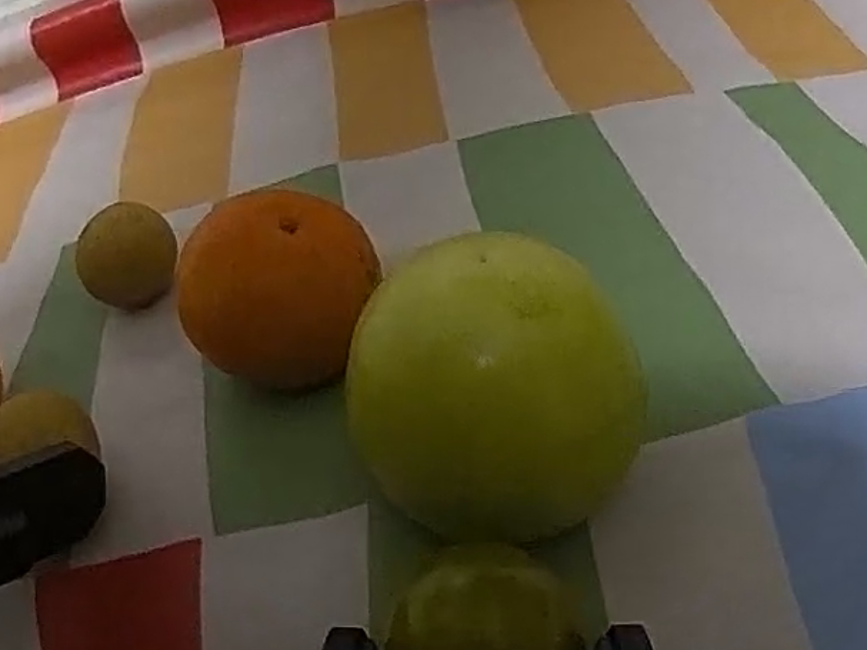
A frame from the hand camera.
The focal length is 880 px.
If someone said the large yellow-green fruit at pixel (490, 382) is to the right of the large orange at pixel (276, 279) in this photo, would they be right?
yes
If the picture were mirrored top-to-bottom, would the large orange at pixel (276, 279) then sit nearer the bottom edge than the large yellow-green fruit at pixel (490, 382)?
yes
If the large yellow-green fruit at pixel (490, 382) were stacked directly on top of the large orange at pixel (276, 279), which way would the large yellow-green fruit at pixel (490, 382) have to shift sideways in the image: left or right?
left
